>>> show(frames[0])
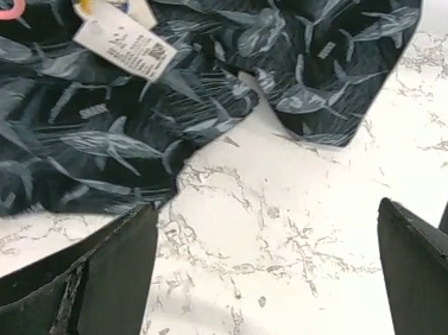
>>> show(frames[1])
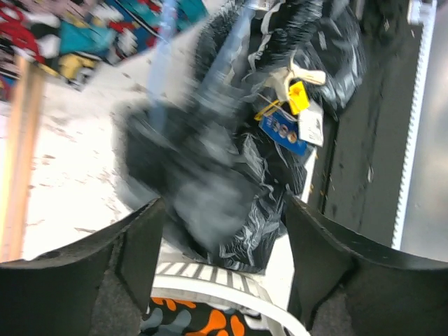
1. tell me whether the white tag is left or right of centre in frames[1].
right
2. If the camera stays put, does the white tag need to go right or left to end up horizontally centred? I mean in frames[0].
right
